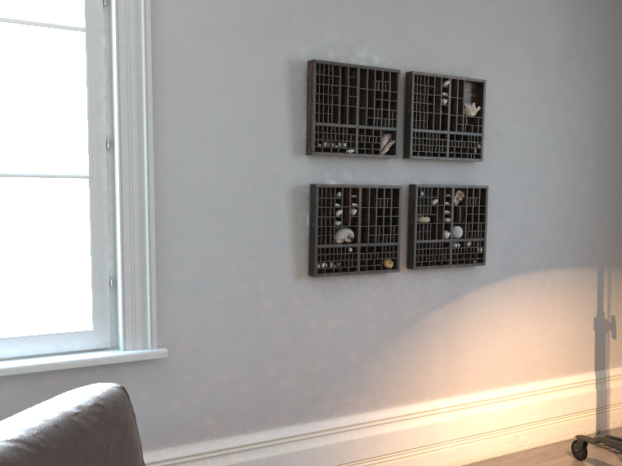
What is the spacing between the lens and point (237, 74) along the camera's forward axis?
122 inches

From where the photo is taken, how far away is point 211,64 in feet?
9.96

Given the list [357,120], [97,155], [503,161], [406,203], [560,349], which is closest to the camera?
[97,155]

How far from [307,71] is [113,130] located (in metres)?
0.90

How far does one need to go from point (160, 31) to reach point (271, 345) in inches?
54.7

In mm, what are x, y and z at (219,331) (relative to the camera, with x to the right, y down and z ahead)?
(-384, 418, 3077)

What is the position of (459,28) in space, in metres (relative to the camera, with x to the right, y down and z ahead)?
(0.75, -1.04, 3.67)

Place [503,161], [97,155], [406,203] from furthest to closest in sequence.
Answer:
[503,161]
[406,203]
[97,155]

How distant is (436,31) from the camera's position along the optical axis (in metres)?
3.60

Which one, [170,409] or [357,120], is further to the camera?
[357,120]

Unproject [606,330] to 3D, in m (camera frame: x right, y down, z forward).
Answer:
(1.79, 0.59, 4.28)

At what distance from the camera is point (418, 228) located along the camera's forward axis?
350 cm

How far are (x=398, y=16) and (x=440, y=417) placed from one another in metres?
2.00

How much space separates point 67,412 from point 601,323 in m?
3.32

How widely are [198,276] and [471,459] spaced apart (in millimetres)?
1786

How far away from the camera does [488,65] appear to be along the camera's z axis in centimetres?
377

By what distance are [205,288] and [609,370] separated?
2.64m

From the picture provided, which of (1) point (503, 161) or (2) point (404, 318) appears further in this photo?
(1) point (503, 161)

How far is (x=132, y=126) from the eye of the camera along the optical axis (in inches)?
113

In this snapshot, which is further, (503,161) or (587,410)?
(587,410)

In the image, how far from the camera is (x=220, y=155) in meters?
3.07

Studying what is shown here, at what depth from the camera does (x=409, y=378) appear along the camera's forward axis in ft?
11.7

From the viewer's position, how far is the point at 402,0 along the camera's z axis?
3.50 meters
